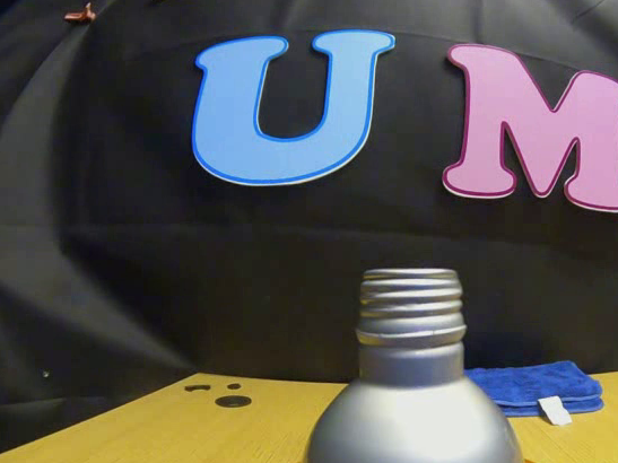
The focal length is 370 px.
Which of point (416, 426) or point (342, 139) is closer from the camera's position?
point (416, 426)

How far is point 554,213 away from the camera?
1.569 ft

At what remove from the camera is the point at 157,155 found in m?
0.581

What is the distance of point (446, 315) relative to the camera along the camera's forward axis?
0.083 meters

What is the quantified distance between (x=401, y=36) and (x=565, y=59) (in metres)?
0.300

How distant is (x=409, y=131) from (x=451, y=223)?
0.562ft

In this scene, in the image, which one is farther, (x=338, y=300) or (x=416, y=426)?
(x=338, y=300)

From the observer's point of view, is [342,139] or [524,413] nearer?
[524,413]

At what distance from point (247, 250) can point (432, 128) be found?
349mm

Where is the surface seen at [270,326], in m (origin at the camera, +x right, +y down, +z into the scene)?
(-0.066, 0.169, 0.561)

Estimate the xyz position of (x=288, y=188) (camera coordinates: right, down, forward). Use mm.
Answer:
(-32, -74, 544)

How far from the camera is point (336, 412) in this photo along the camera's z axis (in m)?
0.087

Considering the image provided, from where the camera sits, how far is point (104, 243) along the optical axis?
0.599 metres

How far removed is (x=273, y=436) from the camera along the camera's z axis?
345mm

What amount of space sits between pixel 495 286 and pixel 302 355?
336 mm

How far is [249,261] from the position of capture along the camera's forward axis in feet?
1.839

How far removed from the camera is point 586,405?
12.44 inches

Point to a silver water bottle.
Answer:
(412, 445)
